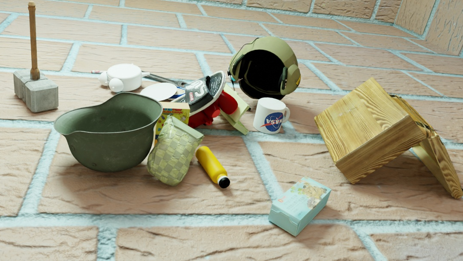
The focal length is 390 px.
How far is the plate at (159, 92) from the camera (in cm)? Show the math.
Edges: (140, 94), (175, 85)
True size across the view ≈ 12.9 cm
Size in pixels = √((175 - 140)² + (94 - 85)²) = 36 px
Depth = focal length × true size / size in pixels = 390 × 12.9 / 36 = 139.8 cm
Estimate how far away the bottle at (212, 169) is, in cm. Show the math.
Edges: (198, 148), (227, 187)
True size across the view ≈ 12.7 cm
Size in pixels = √((227 - 198)² + (187 - 148)²) = 49 px
Depth = focal length × true size / size in pixels = 390 × 12.7 / 49 = 101.1 cm
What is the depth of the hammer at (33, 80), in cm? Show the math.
Edges: (28, 3), (57, 108)
True size across the view ≈ 32.8 cm
Size in pixels = √((57 - 28)² + (108 - 3)²) = 109 px
Depth = focal length × true size / size in pixels = 390 × 32.8 / 109 = 117.4 cm
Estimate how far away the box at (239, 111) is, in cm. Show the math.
Edges: (226, 83), (245, 134)
True size across the view ≈ 18.0 cm
Size in pixels = √((245 - 226)² + (134 - 83)²) = 54 px
Depth = focal length × true size / size in pixels = 390 × 18.0 / 54 = 130.0 cm
